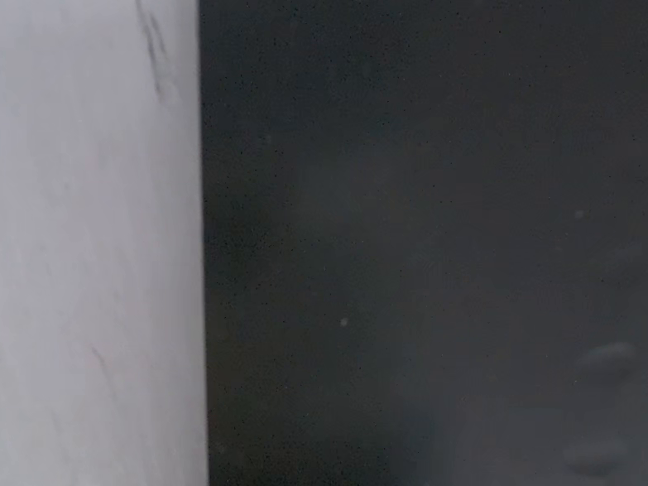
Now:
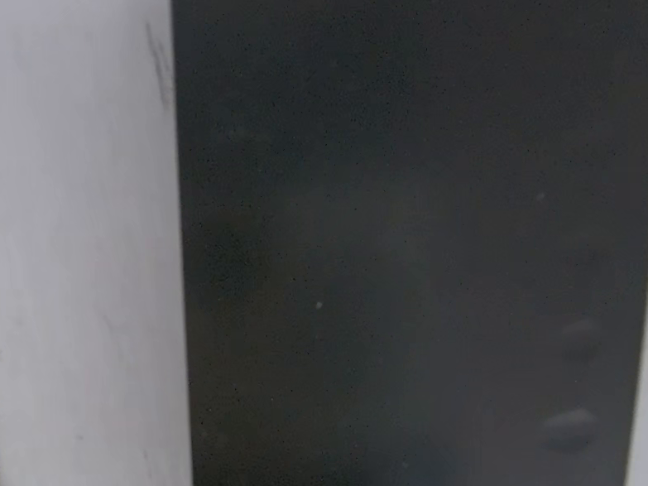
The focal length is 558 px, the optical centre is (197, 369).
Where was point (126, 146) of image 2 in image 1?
[115, 150]
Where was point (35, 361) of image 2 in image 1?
[14, 406]
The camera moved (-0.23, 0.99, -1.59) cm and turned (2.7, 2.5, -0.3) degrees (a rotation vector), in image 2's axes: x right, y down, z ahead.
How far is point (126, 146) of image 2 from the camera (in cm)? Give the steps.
Match in image 1: (115, 150)
Lens distortion: small, but non-square pixels can throw off triangulation
Estimated depth ≈ 8.9 cm
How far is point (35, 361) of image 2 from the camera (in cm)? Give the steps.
Match in image 1: (14, 406)
Lens distortion: small
Without the rotation = (14, 406) rotated by (-2.7, -2.5, 0.3) degrees = (-14, 432)
Shift in y = 432 - 361 = 71 px
Pixels from centre = 432 - 369 = 63 px
Depth = (focal length * move down - pixels from centre * move ahead) / shift = (558 * 0.99 - 63 * (-1.59)) / 71 = (552.42 - (-100.17)) / 71 = 652.59 / 71 = 9.2 cm
